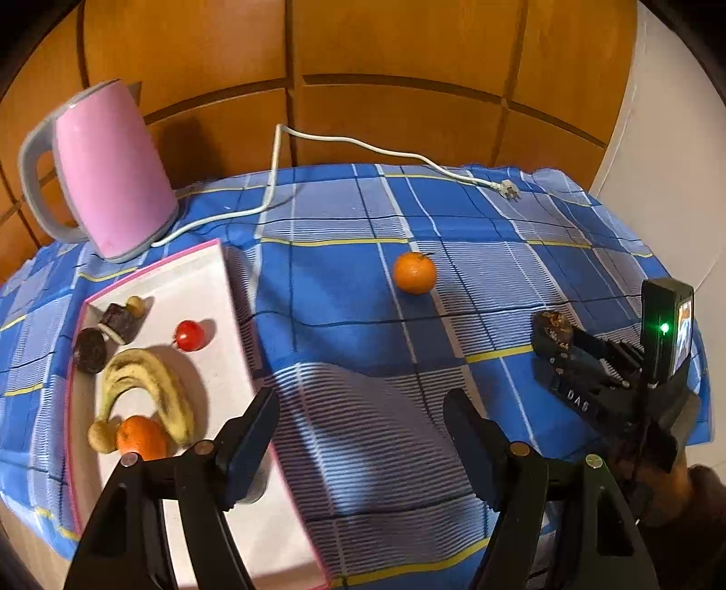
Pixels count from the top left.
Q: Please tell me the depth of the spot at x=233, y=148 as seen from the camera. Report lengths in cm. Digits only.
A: 37.4
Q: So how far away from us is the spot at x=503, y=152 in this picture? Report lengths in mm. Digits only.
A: 446
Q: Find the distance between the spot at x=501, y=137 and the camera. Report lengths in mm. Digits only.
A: 418
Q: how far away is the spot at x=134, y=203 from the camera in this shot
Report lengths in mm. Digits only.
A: 237
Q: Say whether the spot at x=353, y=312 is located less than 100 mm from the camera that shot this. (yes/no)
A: no
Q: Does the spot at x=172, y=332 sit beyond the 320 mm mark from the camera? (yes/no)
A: no
